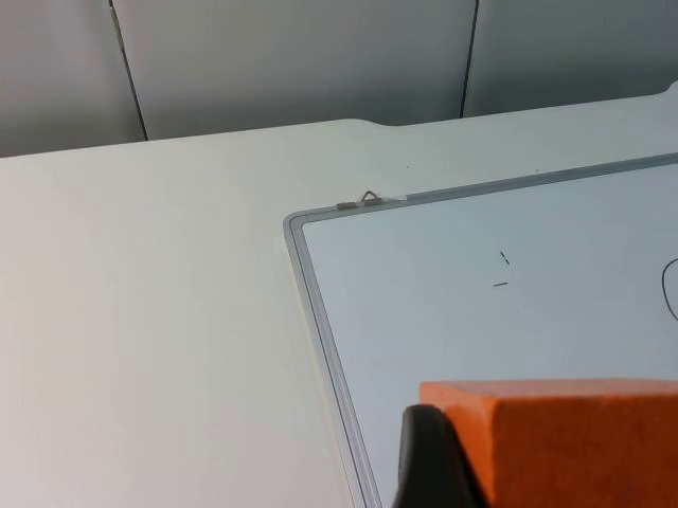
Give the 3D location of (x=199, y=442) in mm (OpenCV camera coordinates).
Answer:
(-100, 125, 460)

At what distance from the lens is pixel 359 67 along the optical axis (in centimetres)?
78.5

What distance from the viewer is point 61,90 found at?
75.2 cm

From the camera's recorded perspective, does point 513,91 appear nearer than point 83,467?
No

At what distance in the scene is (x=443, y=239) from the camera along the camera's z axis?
603 mm

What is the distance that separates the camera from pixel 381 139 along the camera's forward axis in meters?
0.745

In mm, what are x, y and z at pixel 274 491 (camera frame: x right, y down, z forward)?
(-45, 149, 432)

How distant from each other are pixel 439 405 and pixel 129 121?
75.3cm

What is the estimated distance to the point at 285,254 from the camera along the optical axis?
60.2 centimetres

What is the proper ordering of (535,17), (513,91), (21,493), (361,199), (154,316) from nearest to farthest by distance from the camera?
(21,493) < (154,316) < (361,199) < (535,17) < (513,91)

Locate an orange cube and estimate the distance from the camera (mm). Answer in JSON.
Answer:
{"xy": [561, 438], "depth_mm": 98}

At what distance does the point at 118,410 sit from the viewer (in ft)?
1.577

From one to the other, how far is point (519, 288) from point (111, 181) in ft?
1.415

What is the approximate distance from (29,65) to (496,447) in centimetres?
77.0

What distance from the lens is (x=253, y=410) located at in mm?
478

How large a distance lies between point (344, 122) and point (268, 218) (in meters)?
0.196

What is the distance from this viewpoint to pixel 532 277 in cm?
56.4

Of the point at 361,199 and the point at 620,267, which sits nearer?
the point at 620,267
